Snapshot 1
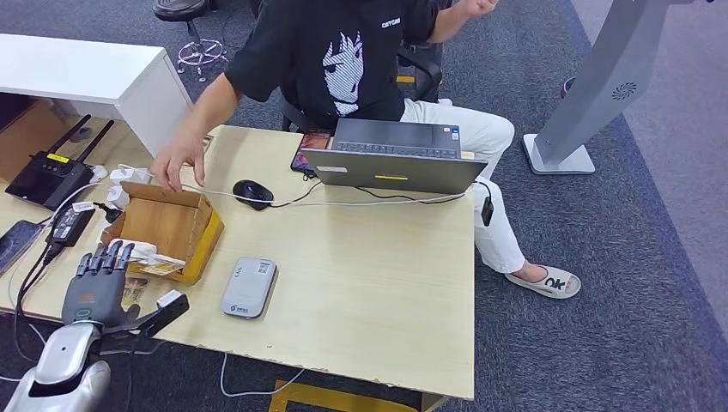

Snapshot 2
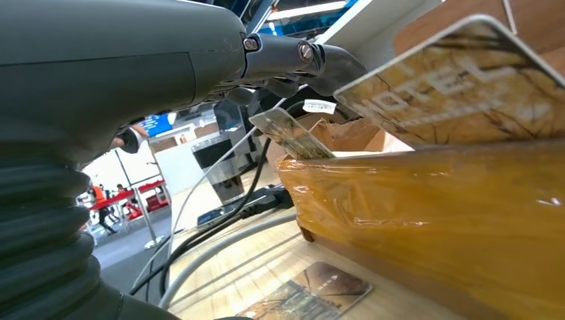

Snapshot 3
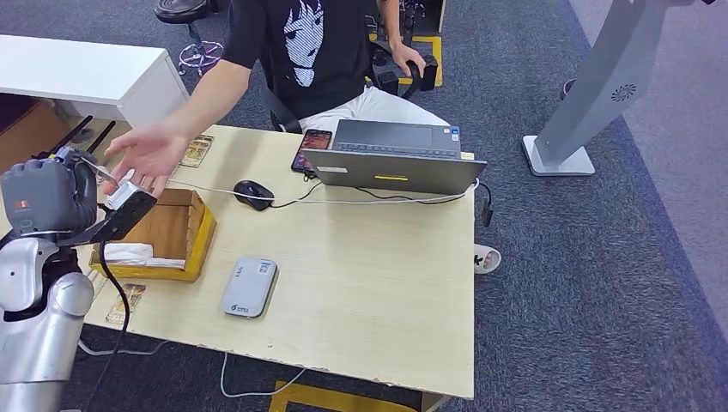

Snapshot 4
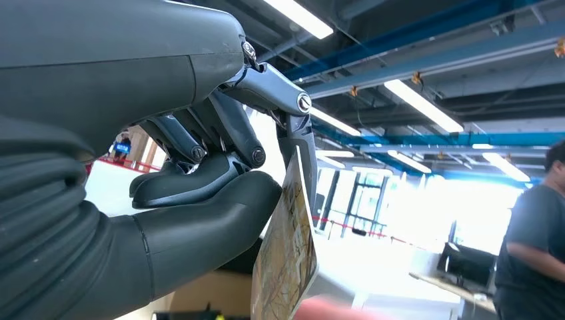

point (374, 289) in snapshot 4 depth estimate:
33.9 cm
